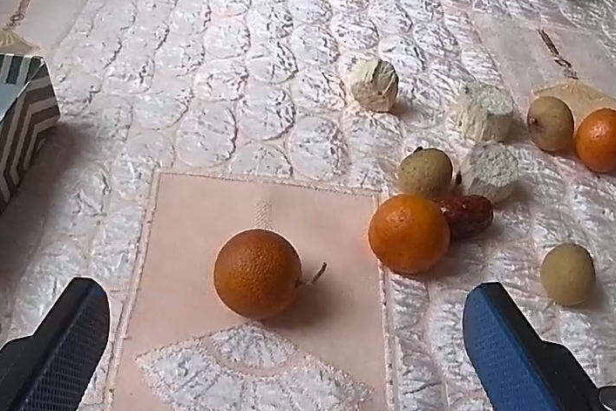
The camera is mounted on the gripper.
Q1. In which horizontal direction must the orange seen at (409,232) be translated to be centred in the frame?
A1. left

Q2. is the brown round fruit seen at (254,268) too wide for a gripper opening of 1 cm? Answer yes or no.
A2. yes

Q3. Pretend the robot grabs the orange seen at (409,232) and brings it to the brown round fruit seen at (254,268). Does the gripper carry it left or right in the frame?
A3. left

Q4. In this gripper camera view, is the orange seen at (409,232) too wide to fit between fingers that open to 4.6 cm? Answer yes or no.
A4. no

